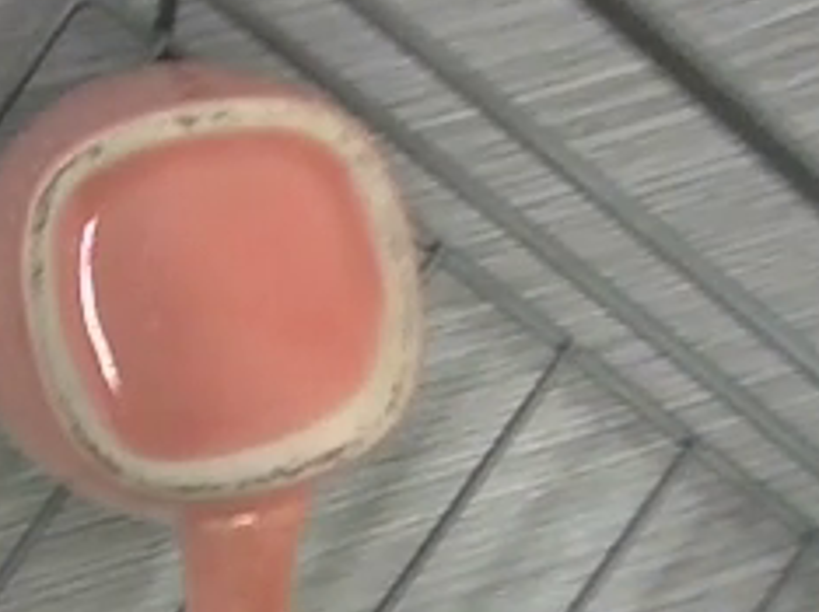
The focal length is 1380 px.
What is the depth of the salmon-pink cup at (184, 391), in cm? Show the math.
Actual size ~ 4.9 cm
Endpoints: (57, 480), (411, 234)
Apparent size = sqrt((411 - 57)**2 + (480 - 234)**2) = 431 px
Depth = focal length * actual size / apparent size = 1380 * 4.9 / 431 = 15.7 cm
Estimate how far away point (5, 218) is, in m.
0.150
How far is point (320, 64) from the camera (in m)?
0.254
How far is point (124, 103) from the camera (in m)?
0.149
